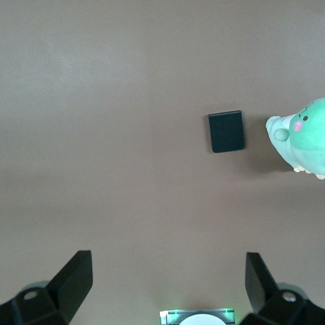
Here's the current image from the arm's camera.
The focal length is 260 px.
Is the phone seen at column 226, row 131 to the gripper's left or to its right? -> right
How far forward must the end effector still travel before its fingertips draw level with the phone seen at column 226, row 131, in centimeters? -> around 41.6 centimeters
